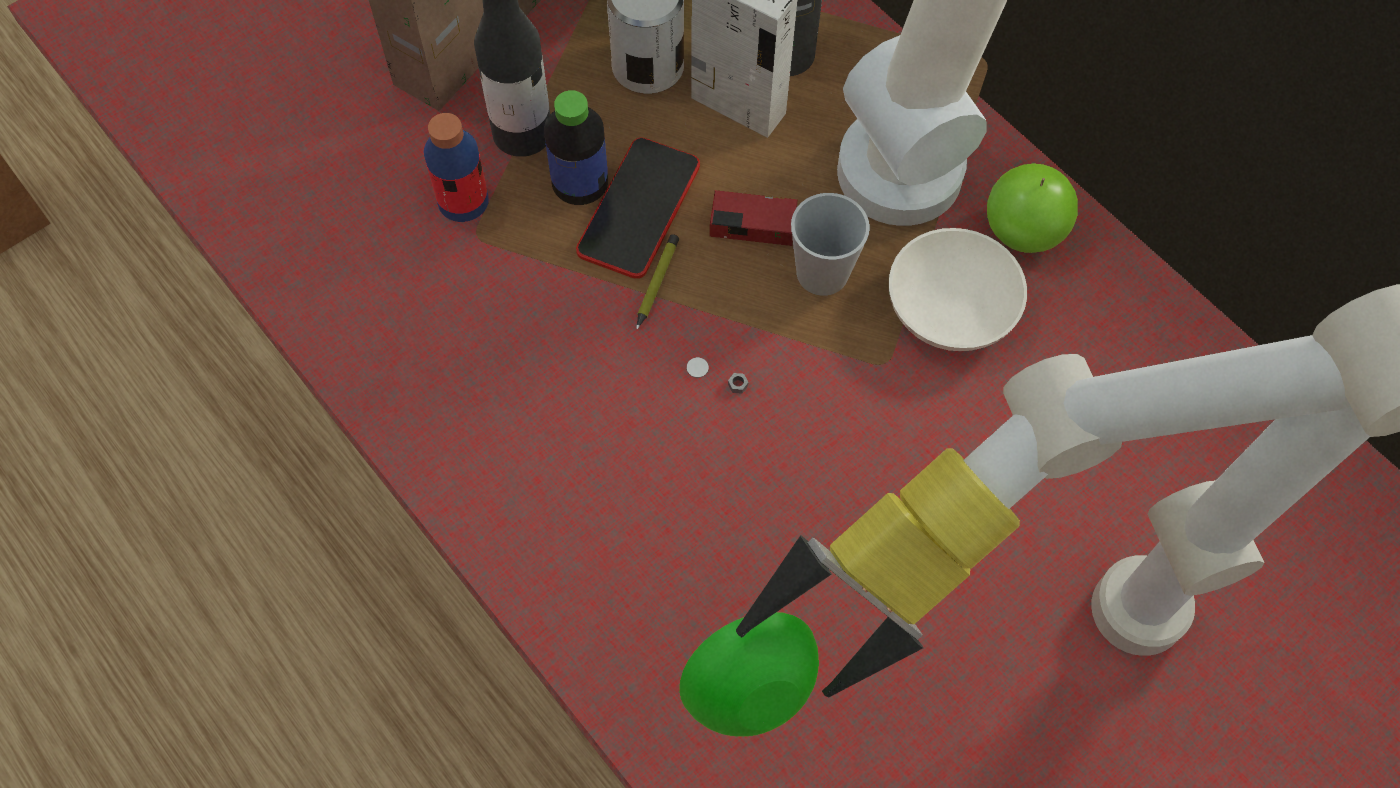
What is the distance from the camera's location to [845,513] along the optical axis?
1.270 metres

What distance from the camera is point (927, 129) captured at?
1.273 metres

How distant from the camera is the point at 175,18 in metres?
1.505

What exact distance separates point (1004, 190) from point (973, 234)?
1.93 inches

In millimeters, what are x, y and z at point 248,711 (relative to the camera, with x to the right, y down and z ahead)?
(-664, 467, 2130)

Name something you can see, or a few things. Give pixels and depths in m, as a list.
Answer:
- bowl (957,289): 1.365 m
- can (646,43): 1.392 m

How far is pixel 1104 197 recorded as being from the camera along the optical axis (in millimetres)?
1935

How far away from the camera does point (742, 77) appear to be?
54.54 inches

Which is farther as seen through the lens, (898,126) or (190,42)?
(190,42)

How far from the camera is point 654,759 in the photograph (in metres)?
1.176

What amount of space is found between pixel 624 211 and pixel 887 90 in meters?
0.277

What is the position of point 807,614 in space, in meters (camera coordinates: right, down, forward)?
(0.091, 0.187, 1.230)

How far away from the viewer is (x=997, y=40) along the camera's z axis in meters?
1.918

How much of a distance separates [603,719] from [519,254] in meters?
0.455

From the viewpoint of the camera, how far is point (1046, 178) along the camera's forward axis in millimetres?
1335

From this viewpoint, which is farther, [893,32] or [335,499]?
[335,499]

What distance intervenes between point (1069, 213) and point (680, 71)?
41.4cm

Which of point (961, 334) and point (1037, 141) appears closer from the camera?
point (961, 334)
